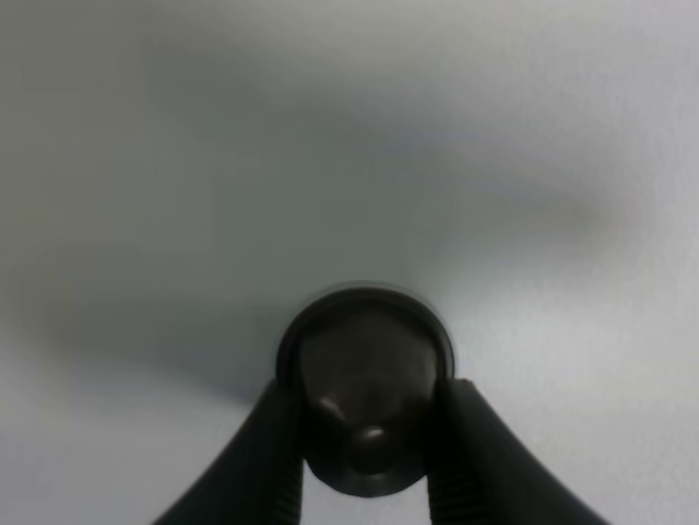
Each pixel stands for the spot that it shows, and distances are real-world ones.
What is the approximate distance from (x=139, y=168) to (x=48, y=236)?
0.021m

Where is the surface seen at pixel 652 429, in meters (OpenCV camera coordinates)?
(0.061, 0.033, 0.134)

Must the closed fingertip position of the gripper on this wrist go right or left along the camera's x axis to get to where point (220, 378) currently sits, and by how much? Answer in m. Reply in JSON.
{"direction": "left", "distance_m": 0.030}

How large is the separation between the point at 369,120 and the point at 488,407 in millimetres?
52

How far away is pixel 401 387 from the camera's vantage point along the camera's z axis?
0.104m

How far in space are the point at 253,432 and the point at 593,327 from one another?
70 millimetres

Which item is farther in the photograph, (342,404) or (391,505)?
(391,505)

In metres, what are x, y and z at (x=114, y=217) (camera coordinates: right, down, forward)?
(-0.042, -0.009, 0.120)

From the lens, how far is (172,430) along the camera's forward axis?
0.435 feet

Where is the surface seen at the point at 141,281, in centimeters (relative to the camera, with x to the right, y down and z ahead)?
(-3.8, 0.3, 12.3)

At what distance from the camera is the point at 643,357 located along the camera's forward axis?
0.424ft

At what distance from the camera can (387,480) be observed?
106 millimetres

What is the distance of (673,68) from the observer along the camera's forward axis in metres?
0.113

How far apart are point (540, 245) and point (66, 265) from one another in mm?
88

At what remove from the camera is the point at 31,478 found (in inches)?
5.31

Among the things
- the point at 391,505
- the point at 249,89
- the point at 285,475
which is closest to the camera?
the point at 285,475

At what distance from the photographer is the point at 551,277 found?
12.4 cm

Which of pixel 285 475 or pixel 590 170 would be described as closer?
pixel 285 475

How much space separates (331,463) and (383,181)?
0.162 ft

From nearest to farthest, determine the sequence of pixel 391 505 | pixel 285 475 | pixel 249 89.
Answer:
pixel 285 475 < pixel 249 89 < pixel 391 505

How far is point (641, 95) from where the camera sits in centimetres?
11.5

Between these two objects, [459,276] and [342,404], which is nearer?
[342,404]

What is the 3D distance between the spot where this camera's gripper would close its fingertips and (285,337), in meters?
0.024

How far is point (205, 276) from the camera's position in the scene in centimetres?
12.3

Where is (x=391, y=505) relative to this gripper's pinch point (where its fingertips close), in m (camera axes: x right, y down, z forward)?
(0.005, 0.020, 0.020)

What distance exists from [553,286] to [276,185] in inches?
2.17
